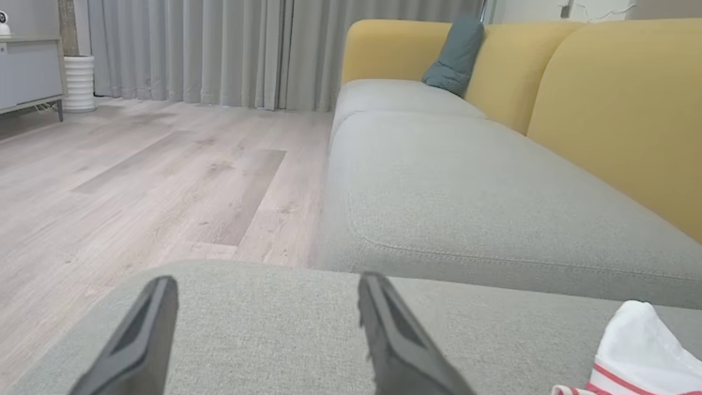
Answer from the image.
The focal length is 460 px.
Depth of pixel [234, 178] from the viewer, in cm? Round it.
The depth is 194 cm.
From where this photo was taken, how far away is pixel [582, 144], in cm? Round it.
Its depth is about 129 cm.
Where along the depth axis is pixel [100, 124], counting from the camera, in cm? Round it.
That's 271 cm.
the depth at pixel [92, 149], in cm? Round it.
215 cm or so.
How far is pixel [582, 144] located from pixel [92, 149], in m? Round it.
My estimate is 2.06 m.
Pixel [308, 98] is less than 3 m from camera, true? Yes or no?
no
